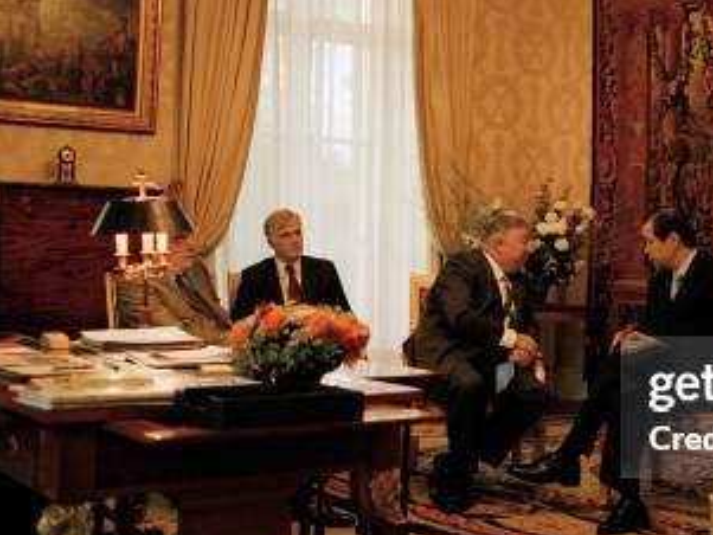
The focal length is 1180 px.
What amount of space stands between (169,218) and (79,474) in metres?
2.26

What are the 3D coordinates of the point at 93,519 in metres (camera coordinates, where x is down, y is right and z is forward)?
(0.64, -0.66, 3.08)

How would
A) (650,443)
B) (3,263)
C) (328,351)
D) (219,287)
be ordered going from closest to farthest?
1. (328,351)
2. (650,443)
3. (3,263)
4. (219,287)

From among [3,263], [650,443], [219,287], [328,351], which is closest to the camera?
[328,351]

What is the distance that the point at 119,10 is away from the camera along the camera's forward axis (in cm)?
796

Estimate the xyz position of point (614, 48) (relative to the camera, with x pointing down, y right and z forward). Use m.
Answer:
(-1.76, 2.06, 9.24)

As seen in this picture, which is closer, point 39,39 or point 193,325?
point 193,325

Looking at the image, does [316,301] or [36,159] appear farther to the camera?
[36,159]

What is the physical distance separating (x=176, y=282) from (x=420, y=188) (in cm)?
300

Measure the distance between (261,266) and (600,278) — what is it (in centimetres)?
371

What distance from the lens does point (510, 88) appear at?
953 centimetres

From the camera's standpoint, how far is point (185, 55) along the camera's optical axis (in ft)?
26.7

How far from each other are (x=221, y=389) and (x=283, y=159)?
5.58 metres

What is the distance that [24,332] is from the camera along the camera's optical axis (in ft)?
23.3

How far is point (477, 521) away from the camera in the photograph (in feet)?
17.7

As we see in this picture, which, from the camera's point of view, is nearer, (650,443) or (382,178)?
(650,443)

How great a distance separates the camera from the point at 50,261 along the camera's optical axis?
7207mm

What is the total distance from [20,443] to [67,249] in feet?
13.5

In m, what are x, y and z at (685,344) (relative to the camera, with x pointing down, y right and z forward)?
(0.38, 1.60, 5.60)

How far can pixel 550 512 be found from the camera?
220 inches

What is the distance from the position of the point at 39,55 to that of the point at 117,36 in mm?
523

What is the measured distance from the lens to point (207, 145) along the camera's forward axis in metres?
8.15

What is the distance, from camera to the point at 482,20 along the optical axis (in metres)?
9.37
